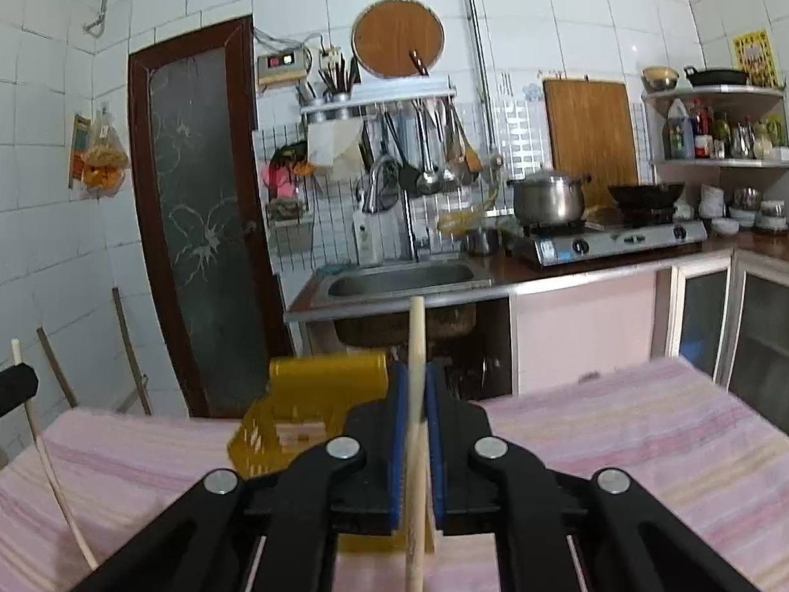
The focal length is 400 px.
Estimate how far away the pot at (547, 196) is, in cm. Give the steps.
Actual span ≈ 17.3 cm
Opposite edges: (548, 170), (548, 225)
Span in the image = 225 - 170 = 55 px
Distance = focal length · actual span / span in the image = 400 · 17.3 / 55 = 125.8 cm
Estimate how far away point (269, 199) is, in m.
1.497
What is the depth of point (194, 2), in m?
1.296
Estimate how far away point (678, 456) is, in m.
0.312
